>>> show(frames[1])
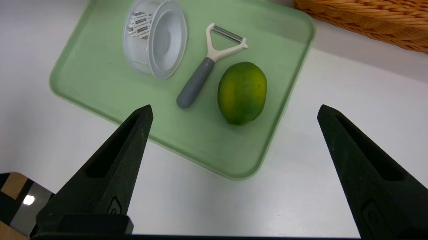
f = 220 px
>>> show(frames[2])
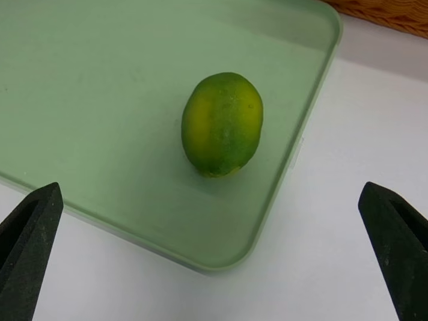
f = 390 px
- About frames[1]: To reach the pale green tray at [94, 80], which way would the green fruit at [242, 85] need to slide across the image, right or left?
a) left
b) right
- a) left
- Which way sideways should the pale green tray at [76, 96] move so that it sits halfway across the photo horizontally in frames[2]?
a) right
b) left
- a) right
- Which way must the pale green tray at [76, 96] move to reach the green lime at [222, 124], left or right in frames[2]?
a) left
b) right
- b) right
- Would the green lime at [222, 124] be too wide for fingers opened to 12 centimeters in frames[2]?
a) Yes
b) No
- b) No
